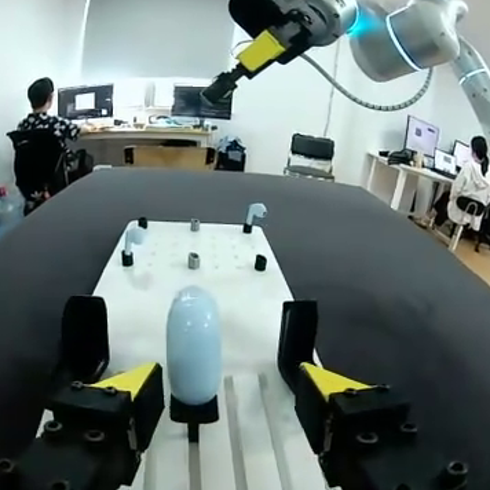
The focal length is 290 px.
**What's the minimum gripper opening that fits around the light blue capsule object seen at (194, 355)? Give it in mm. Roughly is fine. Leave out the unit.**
22

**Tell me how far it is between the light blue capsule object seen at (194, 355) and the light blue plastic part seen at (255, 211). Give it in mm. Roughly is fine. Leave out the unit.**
234

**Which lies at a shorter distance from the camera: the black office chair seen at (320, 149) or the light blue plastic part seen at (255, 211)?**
light blue plastic part

